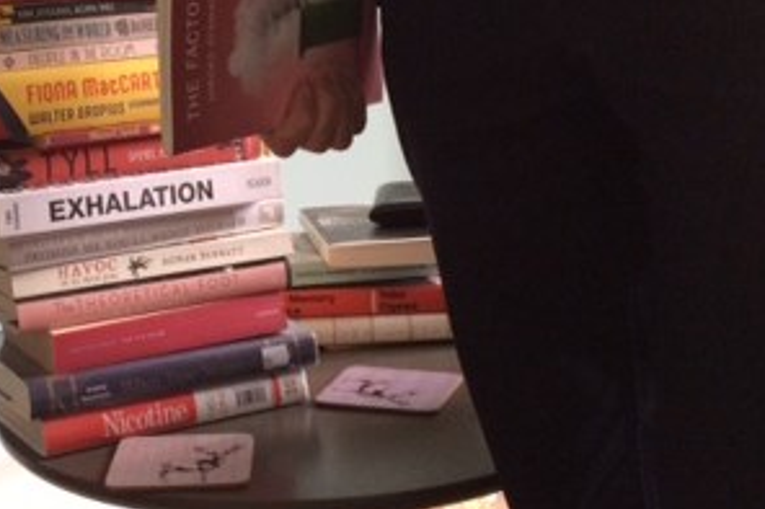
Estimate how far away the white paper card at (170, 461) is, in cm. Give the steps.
Opposite edges: (109, 463), (254, 458)
True size: about 9.4 cm
Size in the image = sqrt((254 - 109)^2 + (463 - 458)^2) = 145 px
Focal length: about 1510 px
Distance = focal length * true size / size in the image = 1510 * 9.4 / 145 = 97.9 cm
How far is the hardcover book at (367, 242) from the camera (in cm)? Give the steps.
Opposite edges: (307, 239), (429, 234)
True size: about 9.7 cm
Size in the image = sqrt((429 - 307)^2 + (239 - 234)^2) = 122 px
Distance = focal length * true size / size in the image = 1510 * 9.7 / 122 = 120.1 cm
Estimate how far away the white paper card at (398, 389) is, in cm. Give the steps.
Opposite edges: (326, 384), (455, 394)
True size: about 9.4 cm
Size in the image = sqrt((455 - 326)^2 + (394 - 384)^2) = 129 px
Distance = focal length * true size / size in the image = 1510 * 9.4 / 129 = 110.0 cm
